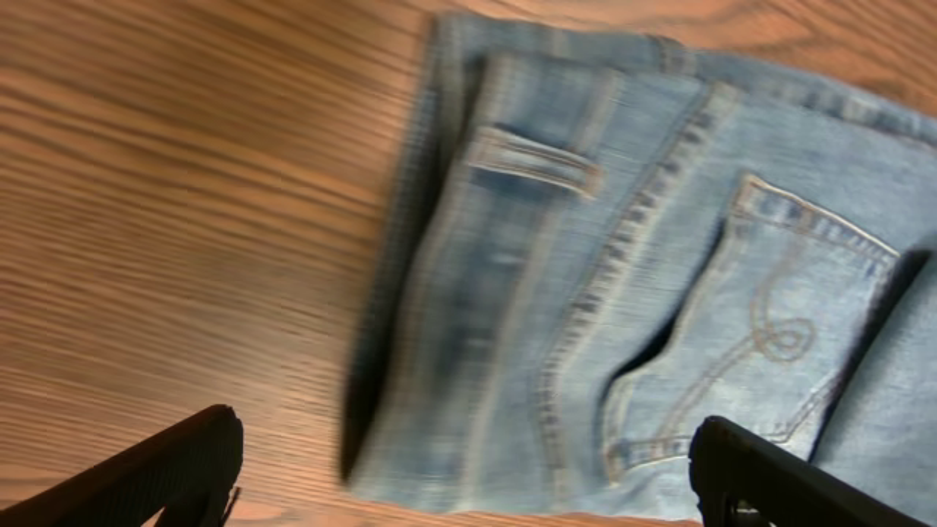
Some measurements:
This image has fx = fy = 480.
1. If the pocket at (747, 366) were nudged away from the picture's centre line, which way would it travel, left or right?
right
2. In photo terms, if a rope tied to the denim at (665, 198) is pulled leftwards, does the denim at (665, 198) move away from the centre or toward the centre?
toward the centre
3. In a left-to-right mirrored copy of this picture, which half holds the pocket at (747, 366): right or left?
left
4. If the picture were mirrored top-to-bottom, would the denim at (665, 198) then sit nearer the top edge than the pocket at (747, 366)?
no
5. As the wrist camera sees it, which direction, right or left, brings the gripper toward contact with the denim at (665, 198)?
right
